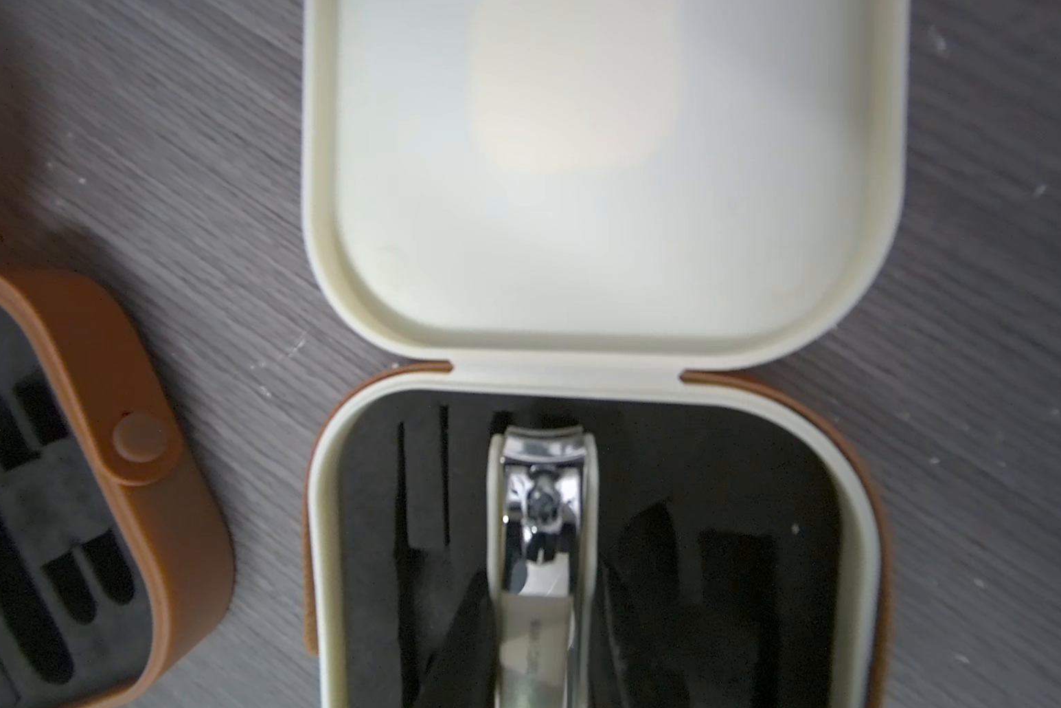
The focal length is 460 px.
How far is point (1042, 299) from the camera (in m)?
0.082
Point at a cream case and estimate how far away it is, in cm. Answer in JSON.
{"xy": [603, 97], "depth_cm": 8.6}
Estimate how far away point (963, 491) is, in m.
0.088
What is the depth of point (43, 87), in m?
0.113
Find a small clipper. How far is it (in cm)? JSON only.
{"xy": [553, 527], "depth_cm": 7.9}
